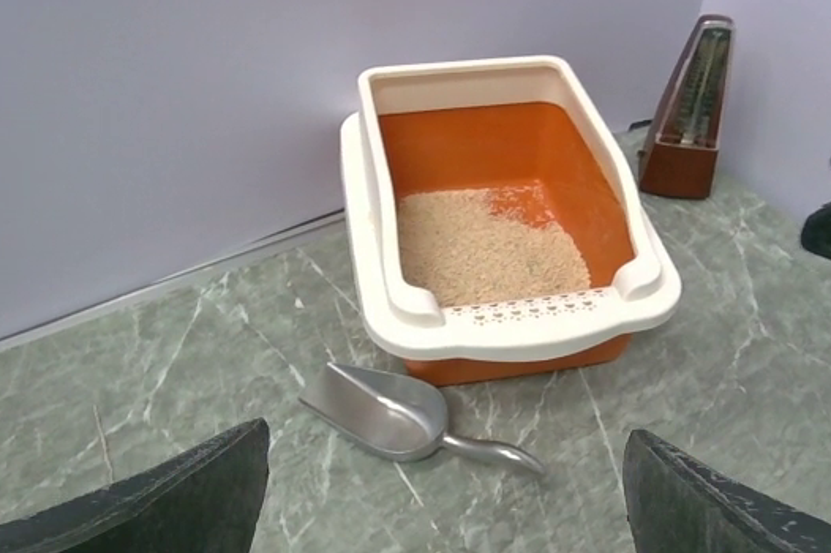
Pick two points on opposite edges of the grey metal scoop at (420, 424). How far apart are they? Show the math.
Actual size: about 23.5 cm
Edges: (306, 387), (544, 466)
Size in the image = sqrt((544 - 306)^2 + (466 - 387)^2) = 251 px
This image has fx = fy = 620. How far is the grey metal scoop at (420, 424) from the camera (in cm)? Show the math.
Depth = focal length * actual size / size in the image = 620 * 23.5 / 251 = 58.0 cm
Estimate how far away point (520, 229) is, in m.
0.75
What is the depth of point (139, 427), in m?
0.58
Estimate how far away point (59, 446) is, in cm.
56.5
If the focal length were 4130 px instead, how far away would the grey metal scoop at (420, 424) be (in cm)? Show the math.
Depth = focal length * actual size / size in the image = 4130 * 23.5 / 251 = 386.7 cm
